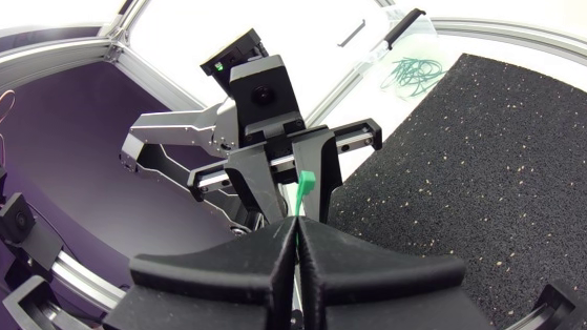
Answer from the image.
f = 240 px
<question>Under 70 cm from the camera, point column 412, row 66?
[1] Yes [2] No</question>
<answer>[1]</answer>
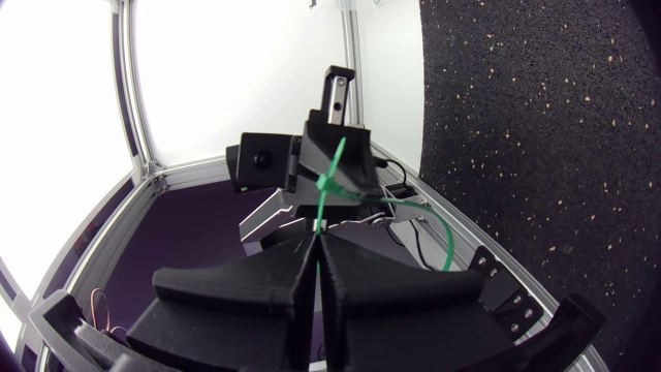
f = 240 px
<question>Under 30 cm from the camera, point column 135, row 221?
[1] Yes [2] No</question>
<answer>[2]</answer>
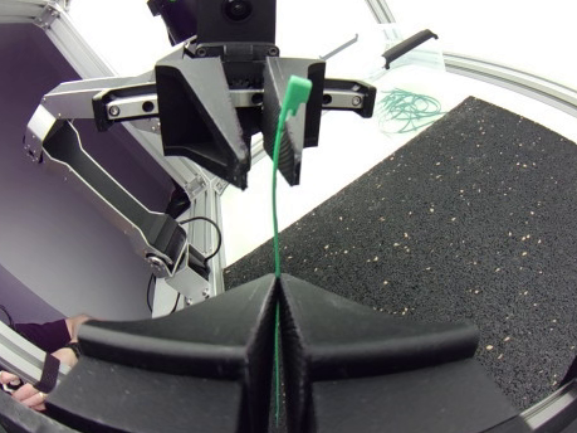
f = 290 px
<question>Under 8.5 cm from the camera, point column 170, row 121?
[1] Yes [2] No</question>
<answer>[2]</answer>
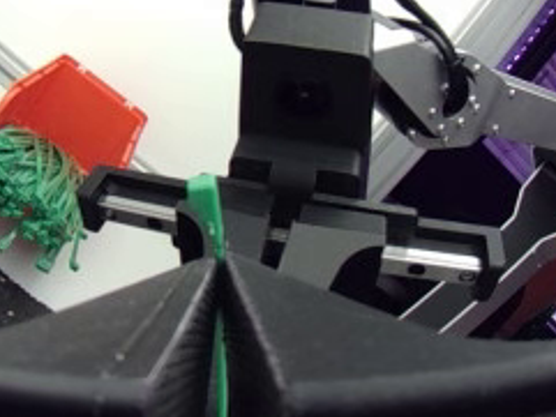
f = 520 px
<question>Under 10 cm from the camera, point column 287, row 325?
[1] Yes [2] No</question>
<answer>[1]</answer>
